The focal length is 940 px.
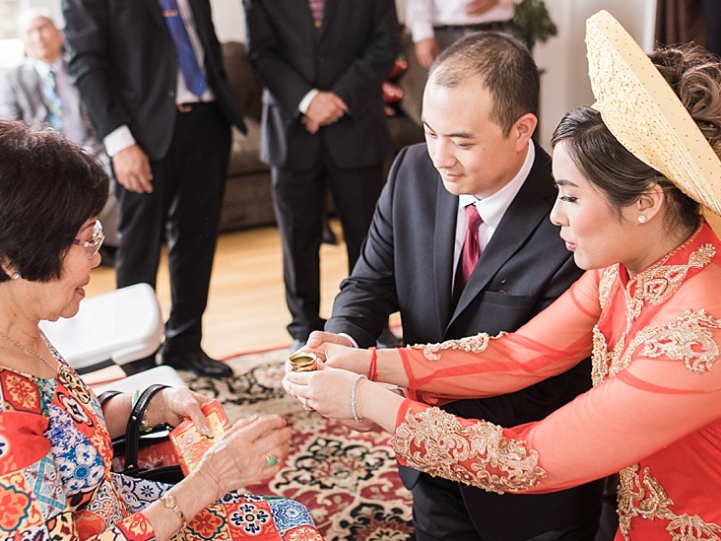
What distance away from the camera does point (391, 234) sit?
84.6 inches

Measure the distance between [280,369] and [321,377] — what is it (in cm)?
190

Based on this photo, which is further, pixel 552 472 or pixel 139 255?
pixel 139 255

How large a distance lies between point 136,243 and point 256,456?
2.02 m

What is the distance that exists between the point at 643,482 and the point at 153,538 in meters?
0.77

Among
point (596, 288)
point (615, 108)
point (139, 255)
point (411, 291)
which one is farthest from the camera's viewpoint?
point (139, 255)

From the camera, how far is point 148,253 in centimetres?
331

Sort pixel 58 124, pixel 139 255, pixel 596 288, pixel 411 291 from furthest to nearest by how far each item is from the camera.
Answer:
pixel 58 124 → pixel 139 255 → pixel 411 291 → pixel 596 288

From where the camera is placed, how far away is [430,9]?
504 cm

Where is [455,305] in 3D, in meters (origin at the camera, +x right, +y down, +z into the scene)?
(0.20, 0.08, 2.00)

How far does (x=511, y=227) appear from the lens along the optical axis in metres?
1.85

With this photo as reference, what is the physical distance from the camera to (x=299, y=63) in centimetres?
345

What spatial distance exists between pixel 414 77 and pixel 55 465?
14.2 feet

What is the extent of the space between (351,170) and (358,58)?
1.37 ft

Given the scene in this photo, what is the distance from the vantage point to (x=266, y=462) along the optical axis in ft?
4.66

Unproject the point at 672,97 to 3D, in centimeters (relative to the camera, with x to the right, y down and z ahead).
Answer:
(42, -23, 126)

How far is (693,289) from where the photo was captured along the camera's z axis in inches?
55.3

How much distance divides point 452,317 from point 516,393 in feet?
0.67

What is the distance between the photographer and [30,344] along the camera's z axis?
1.35 meters

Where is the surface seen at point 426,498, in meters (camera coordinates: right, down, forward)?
(0.15, 0.50, 2.09)

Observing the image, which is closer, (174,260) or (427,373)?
(427,373)

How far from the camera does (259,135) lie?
16.2ft

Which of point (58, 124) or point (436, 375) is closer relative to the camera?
point (436, 375)
